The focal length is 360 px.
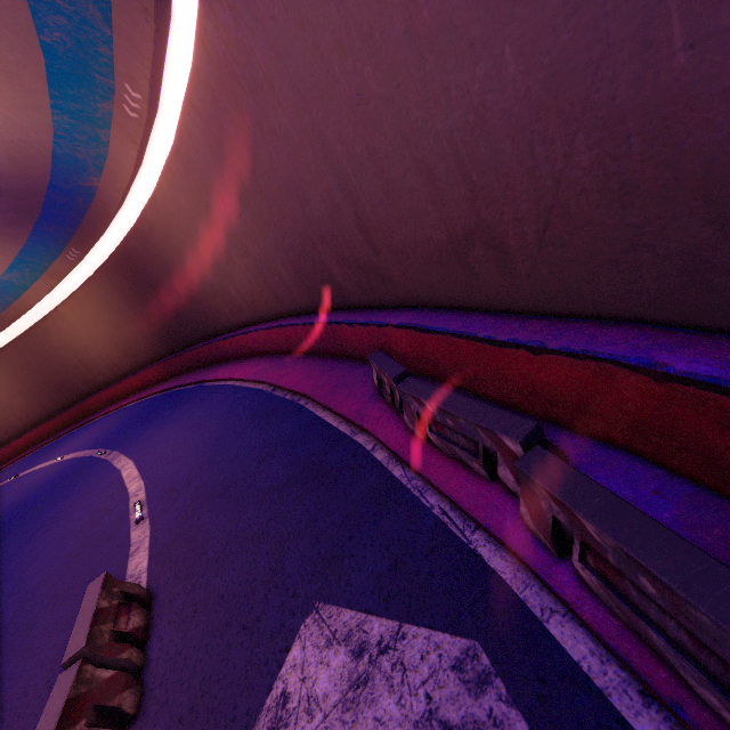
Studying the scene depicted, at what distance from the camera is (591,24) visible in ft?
8.15

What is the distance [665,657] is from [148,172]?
18.3 metres

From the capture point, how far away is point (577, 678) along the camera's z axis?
278cm

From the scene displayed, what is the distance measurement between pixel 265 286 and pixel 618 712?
518 inches

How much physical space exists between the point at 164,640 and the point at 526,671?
16.4 feet

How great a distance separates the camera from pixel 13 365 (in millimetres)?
28781

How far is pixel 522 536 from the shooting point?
12.3 ft

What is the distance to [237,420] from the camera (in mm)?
11367

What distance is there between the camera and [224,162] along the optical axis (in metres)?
9.74

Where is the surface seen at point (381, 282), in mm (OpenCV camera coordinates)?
(346, -1728, 7625)

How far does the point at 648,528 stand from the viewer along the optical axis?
2.43m

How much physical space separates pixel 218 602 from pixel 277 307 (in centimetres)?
1015

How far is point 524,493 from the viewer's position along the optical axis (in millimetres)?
3518

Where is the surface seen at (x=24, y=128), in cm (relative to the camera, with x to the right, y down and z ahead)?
(-1108, -771, 1188)

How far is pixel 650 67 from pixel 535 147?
1025 millimetres

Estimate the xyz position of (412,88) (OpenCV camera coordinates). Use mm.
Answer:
(526, -3073, 4055)

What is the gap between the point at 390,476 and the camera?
5711 millimetres

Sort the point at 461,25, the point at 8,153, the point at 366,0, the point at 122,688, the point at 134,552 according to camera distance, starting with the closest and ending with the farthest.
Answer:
the point at 461,25 → the point at 366,0 → the point at 122,688 → the point at 134,552 → the point at 8,153

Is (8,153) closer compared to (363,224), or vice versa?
(363,224)

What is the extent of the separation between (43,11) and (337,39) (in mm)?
8450

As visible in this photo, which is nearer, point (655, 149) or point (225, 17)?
point (655, 149)

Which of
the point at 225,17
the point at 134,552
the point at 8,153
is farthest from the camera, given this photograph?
the point at 8,153
